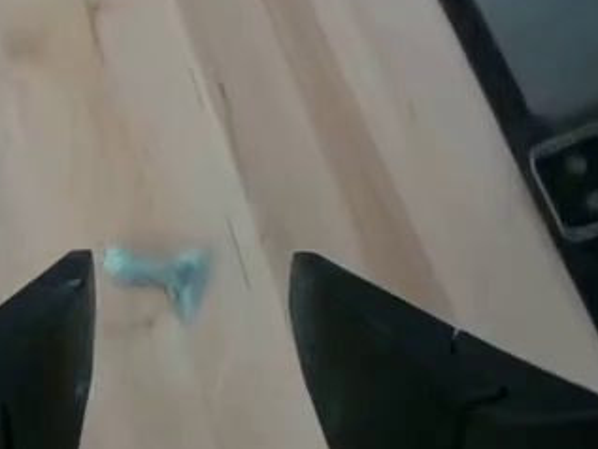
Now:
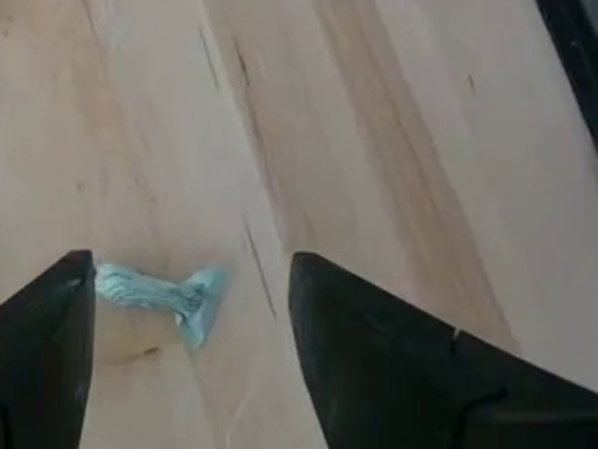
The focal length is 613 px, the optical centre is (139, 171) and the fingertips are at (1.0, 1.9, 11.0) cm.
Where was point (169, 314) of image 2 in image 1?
[163, 290]
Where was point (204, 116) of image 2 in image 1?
[193, 133]
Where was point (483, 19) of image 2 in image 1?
[420, 61]
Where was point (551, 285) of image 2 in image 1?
[484, 271]
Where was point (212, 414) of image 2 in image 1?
[201, 377]
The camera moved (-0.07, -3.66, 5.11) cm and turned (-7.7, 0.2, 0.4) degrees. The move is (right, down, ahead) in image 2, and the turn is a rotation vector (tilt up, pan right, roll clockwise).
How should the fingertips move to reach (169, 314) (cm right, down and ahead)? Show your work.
Match in image 1: (163, 290)
Lens distortion: small
Without the rotation = (163, 290) rotated by (7.7, -0.2, -0.4) degrees = (161, 206)
Disparity in y = 206 - 314 = -108 px
Pixels from centre = 206 - 171 = 35 px
Depth = (focal length × move down - pixels from centre × move ahead) / disparity = (613 × (-3.66) - 35 × 5.11) / (-108) = (-2243.58 - 178.85) / (-108) = -2422.43 / (-108) = 22.4 cm
Right of the camera = (x - centre x) × depth / focal length = (169 - 139) × 22.4 / 613 = 1.1 cm
Down from the camera = (y - centre y) × depth / focal length = (314 - 171) × 22.4 / 613 = 5.2 cm
From the fingertips = (right, down, depth) - fingertips = (1.1, 5.2, 22.4) - (1.0, 1.9, 11.0) = (0.1, 3.3, 11.4) cm
Between the fingers? no
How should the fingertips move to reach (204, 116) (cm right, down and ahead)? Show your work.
Match in image 1: (193, 133)
Lens distortion: small
Without the rotation = (193, 133) rotated by (7.7, -0.2, -0.4) degrees = (191, 49)
Disparity in y = 49 - 116 = -67 px
Pixels from centre = 49 - 171 = -122 px
Depth = (focal length × move down - pixels from centre × move ahead) / disparity = (613 × (-3.66) - (-122) × 5.11) / (-67) = (-2243.58 - (-623.42)) / (-67) = -1620.16 / (-67) = 24.2 cm
Right of the camera = (x - centre x) × depth / focal length = (204 - 139) × 24.2 / 613 = 2.6 cm
Down from the camera = (y - centre y) × depth / focal length = (116 - 171) × 24.2 / 613 = -2.2 cm
From the fingertips = (right, down, depth) - fingertips = (2.6, -2.2, 24.2) - (1.0, 1.9, 11.0) = (1.6, -4.1, 13.2) cm
Between the fingers? no
